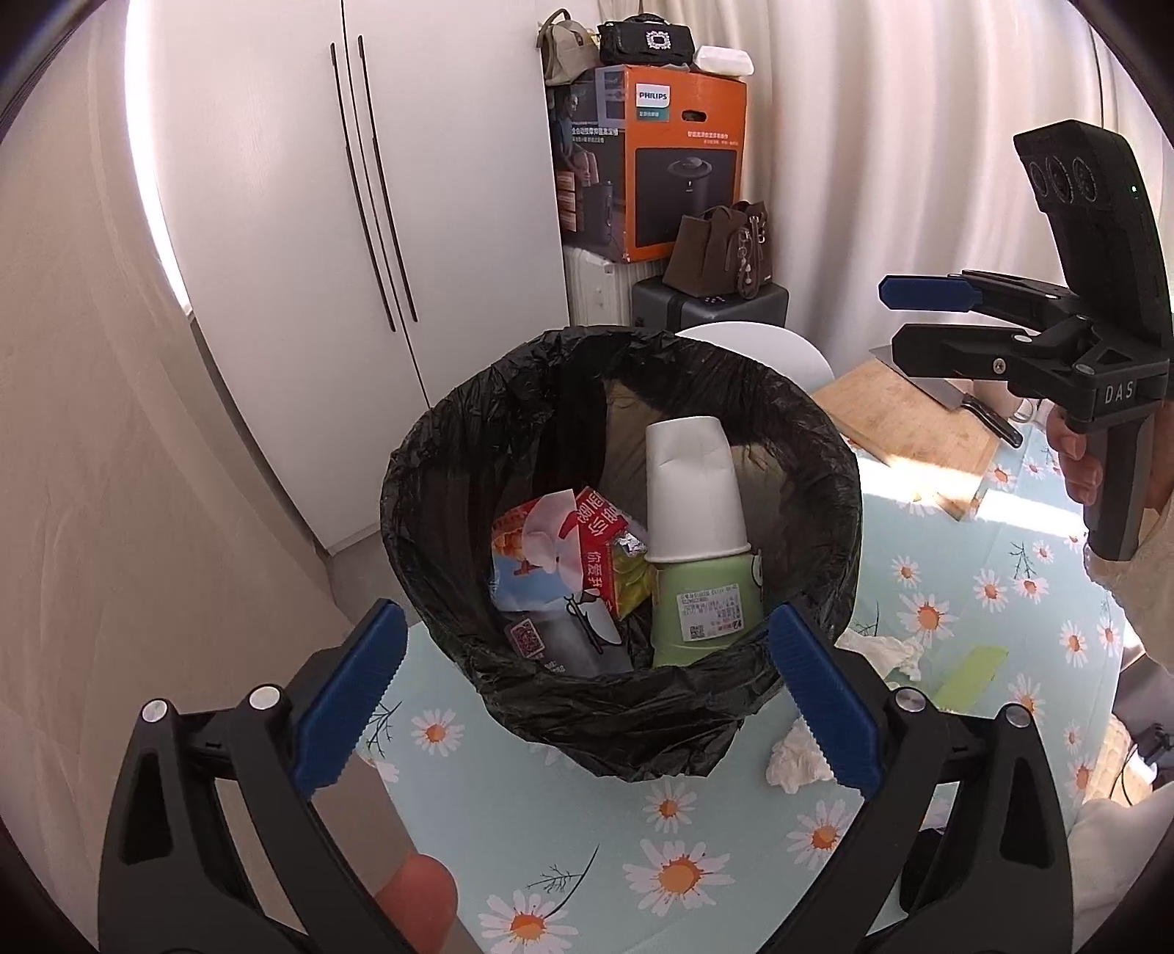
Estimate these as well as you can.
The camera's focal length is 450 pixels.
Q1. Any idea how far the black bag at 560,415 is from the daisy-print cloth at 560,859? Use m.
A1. ~0.310 m

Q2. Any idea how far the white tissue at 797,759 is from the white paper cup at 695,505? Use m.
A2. ~0.204 m

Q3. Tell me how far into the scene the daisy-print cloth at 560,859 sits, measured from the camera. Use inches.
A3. ~8.5 in

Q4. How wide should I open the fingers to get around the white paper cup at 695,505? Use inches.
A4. ~2.3 in

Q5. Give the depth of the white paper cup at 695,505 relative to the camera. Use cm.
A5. ~27.3 cm

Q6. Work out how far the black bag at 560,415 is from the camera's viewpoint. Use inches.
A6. ~12.5 in

